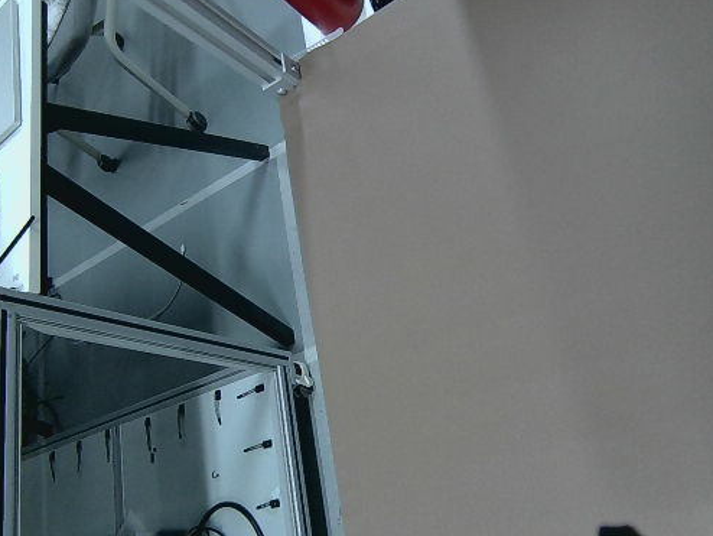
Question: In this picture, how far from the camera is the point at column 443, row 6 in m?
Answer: 0.64 meters

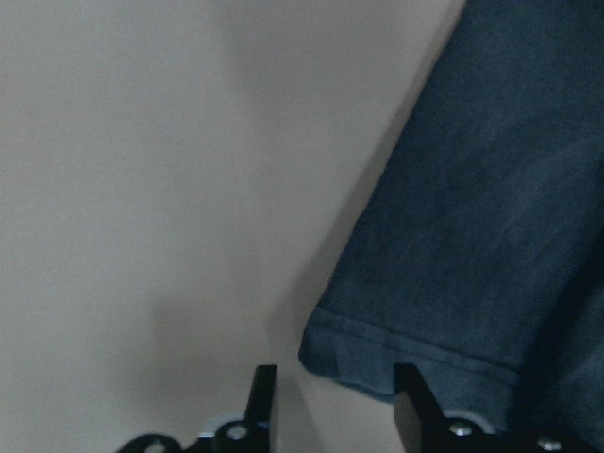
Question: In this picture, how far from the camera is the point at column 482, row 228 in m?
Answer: 0.19 meters

